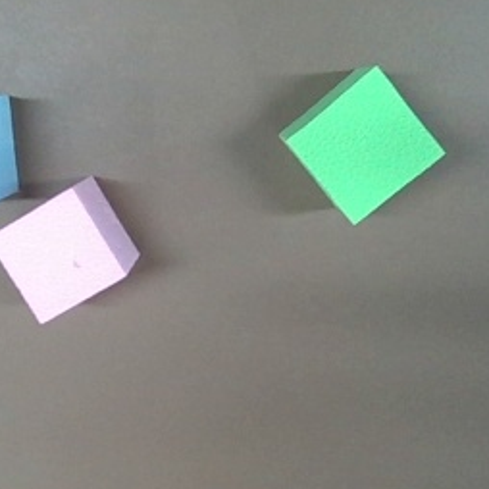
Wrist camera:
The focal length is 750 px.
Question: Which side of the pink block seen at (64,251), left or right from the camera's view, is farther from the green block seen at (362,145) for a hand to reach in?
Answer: left

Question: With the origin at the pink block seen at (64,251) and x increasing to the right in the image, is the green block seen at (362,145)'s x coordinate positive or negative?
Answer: positive

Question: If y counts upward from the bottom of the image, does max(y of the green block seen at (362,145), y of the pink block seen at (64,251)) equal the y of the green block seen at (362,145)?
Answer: yes

